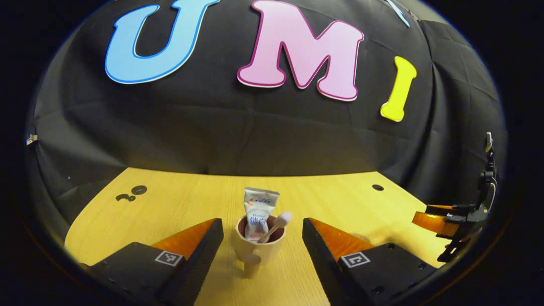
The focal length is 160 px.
Operator: How much distance separates the camera from the wooden desktop seen at (185, 202)? Round it.
Robot: 0.35 m
Operator: How much greater is the camera distance to the spot at (379, 155) than to the spot at (269, 266)? Round it.
Robot: 0.37 m
Operator: What distance separates the spot at (202, 83) from the wooden desktop seen at (185, 202)? Round it.
Robot: 0.34 m
Operator: Tell me how far into the scene the beige cup seen at (260, 249) sits, measured from the camera. Round it.
Robot: 0.19 m
Operator: Tell me: the spot at (364, 151) or the spot at (277, 97), which is nearer the camera?
Robot: the spot at (277, 97)
Operator: depth of the spot at (354, 50)
Round it.
Robot: 0.34 m
Operator: How much more remote from the camera is the spot at (202, 83) than the spot at (251, 218)? Round it.
Robot: 0.11 m
